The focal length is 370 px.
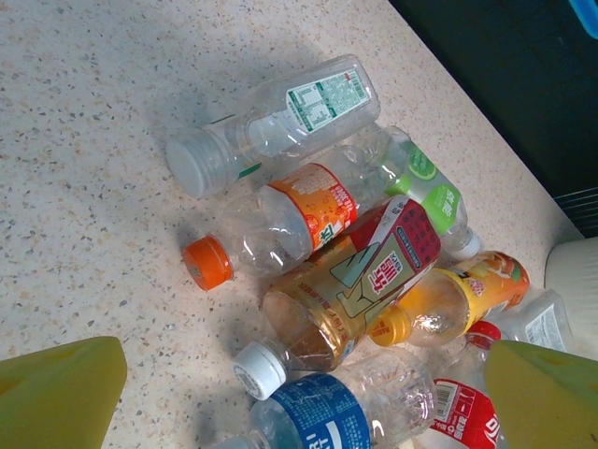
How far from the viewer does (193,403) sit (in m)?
0.22

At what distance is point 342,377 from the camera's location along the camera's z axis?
23.5cm

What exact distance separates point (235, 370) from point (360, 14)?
1.273 feet

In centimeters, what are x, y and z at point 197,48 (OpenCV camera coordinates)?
(-7.6, -13.2, 27.1)

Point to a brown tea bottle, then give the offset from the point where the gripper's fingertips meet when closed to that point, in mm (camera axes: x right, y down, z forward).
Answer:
[346, 291], offset (28, 7, 130)

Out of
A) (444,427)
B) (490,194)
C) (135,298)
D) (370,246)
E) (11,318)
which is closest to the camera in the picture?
(11,318)

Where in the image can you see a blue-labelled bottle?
(327, 412)

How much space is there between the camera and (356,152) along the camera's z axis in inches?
10.90

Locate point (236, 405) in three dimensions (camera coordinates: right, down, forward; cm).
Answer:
(-4.0, 11.7, 23.4)

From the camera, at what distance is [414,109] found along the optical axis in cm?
42.9

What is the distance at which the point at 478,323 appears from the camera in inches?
14.04

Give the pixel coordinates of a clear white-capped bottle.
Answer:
(272, 123)

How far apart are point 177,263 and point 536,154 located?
0.60 metres

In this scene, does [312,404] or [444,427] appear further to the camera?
[444,427]

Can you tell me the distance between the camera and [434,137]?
441 mm

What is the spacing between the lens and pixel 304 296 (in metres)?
0.22

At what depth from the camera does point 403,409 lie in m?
0.23

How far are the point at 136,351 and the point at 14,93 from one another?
15.8 cm

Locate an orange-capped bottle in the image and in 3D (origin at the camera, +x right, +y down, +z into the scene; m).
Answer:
(272, 229), at (-0.016, 0.003, 0.220)

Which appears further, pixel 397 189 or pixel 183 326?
pixel 397 189

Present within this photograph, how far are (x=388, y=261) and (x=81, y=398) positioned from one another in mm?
203
